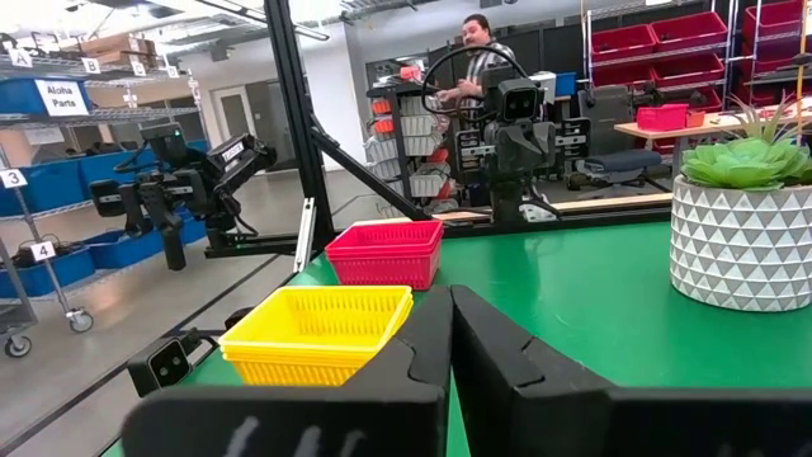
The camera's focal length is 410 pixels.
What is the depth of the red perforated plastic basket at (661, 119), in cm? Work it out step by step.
Real size ≈ 24.5 cm
Edges: (637, 117), (685, 117)
Apparent size = 685 − 637 = 48 px
Depth = focal length × real size / apparent size = 410 × 24.5 / 48 = 209.3 cm
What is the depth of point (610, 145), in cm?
337.2
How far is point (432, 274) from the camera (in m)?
0.566
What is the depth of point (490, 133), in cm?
60.3
